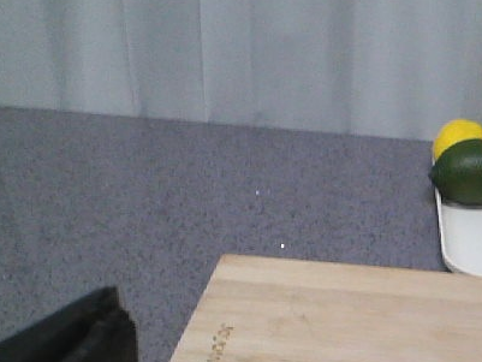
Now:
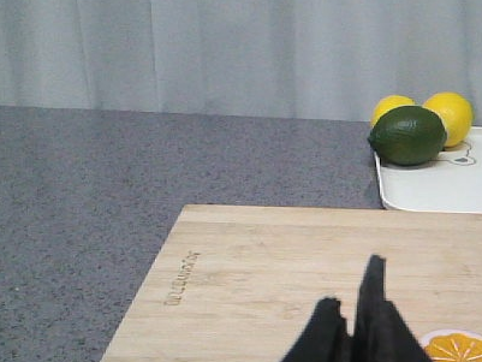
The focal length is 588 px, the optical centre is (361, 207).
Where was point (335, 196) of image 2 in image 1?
[390, 244]
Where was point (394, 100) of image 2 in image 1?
[461, 126]
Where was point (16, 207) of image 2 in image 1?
[43, 244]
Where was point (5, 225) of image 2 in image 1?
[29, 268]
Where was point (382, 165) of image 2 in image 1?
[444, 203]
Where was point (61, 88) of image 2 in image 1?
[105, 92]
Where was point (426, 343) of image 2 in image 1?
out of view
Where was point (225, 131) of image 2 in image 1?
[273, 149]
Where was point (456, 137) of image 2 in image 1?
out of view
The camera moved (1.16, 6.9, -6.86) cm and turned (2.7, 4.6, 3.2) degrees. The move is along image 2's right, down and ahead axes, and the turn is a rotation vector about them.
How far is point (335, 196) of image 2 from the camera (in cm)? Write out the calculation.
Match in image 1: (390, 244)
Lens distortion: small
With the camera's turn undone = (390, 244) rotated by (-2.7, -4.6, -3.2) degrees = (346, 272)
Parallax in y = 272 - 196 = 76 px
Pixels from centre = 272 - 207 = 65 px
Depth = (focal length * move down - pixels from centre * move ahead) / parallax = (588 * 6.9 - 65 * (-6.86)) / 76 = (4057.2 - (-445.9)) / 76 = 4503.1 / 76 = 59.3 cm
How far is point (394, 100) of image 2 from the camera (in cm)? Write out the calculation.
Match in image 1: (461, 126)
Lens distortion: small
With the camera's turn undone = (461, 126) rotated by (-2.7, -4.6, -3.2) degrees = (409, 151)
Parallax in y = 151 - 100 = 51 px
Pixels from centre = 151 - 207 = -56 px
Depth = (focal length * move down - pixels from centre * move ahead) / parallax = (588 * 6.9 - (-56) * (-6.86)) / 51 = (4057.2 - 384.16) / 51 = 3673.04 / 51 = 72.0 cm
